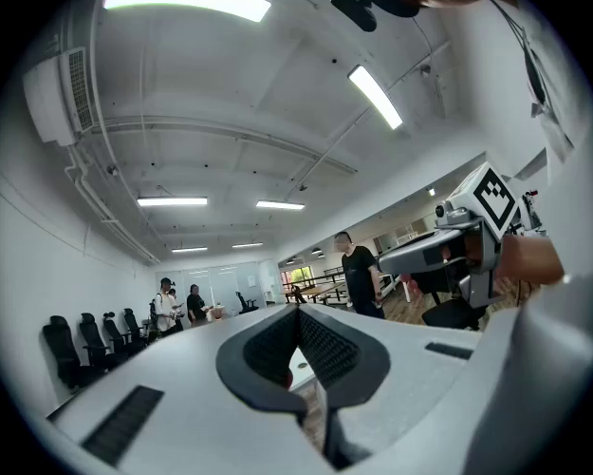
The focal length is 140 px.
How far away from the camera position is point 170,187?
2.453 meters

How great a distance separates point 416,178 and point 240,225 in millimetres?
5648

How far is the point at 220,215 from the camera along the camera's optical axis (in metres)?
4.252

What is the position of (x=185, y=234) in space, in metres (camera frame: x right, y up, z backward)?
(-3.881, 0.112, -4.298)

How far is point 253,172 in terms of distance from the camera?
2968 mm

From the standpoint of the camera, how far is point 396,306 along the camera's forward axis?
2.528 m

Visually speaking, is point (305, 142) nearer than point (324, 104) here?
No

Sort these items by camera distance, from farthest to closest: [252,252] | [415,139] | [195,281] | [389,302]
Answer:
[252,252], [195,281], [389,302], [415,139]

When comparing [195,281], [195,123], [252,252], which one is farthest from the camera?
[252,252]

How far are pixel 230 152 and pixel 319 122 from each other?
1.648 meters

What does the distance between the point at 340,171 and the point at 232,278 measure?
214.85 inches

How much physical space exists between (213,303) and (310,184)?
18.069ft

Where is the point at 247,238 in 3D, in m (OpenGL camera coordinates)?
(-2.212, -0.065, -6.236)

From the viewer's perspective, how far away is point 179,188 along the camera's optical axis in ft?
8.551

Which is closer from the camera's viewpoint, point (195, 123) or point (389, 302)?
point (195, 123)

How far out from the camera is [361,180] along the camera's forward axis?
10.831 ft

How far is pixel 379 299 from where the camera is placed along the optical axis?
1.343 metres

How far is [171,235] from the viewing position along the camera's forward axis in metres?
3.996

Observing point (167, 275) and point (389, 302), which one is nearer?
point (389, 302)

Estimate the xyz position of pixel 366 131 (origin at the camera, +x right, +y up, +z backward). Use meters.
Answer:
(1.385, 2.101, -2.279)

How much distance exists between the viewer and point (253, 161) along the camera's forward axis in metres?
2.670

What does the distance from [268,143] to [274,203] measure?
1183 mm

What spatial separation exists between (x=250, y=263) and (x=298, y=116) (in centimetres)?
555.5
